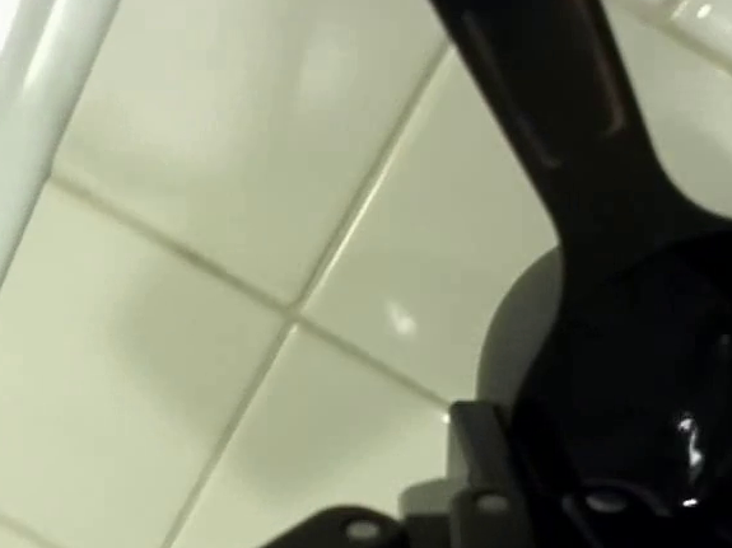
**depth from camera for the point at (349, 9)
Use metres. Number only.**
0.249

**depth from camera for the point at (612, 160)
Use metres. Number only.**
0.152

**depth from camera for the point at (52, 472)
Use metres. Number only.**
0.300

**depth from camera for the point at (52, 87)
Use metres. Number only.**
0.267

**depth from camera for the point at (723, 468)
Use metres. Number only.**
0.189

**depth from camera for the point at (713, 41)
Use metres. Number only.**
0.238

